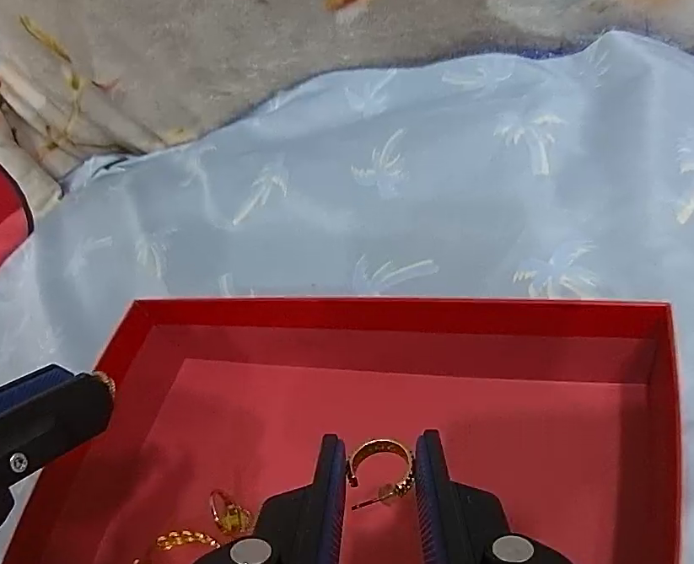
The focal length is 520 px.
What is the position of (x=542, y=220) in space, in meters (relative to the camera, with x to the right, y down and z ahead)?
(0.094, -0.031, 0.239)

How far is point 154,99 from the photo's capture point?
1.452 feet

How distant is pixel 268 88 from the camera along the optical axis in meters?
0.414

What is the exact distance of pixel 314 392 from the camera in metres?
0.233

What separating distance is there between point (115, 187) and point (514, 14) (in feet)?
1.190

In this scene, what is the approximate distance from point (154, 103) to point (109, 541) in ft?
1.240

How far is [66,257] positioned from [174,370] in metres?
0.200

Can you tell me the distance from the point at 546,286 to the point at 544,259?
0.014 metres

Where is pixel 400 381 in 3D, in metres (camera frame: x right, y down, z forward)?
(0.023, 0.043, 0.221)

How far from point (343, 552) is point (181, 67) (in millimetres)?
392

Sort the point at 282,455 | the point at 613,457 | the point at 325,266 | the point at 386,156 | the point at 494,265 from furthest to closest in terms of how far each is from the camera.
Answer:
the point at 386,156
the point at 325,266
the point at 494,265
the point at 282,455
the point at 613,457

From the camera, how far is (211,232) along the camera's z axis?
337 mm

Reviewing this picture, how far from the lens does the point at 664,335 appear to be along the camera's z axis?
149 millimetres

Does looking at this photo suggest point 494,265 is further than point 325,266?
No

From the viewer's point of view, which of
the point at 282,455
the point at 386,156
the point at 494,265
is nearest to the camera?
the point at 282,455

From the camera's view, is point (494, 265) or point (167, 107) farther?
point (167, 107)

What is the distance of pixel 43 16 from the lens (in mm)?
367

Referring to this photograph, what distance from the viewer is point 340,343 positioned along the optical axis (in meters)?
0.221

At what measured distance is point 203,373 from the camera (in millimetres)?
266

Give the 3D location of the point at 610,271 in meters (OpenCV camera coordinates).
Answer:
(0.118, -0.006, 0.213)

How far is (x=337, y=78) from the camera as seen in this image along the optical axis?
0.383 m

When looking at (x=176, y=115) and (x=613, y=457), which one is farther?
(x=176, y=115)

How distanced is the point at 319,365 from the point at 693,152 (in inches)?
8.52
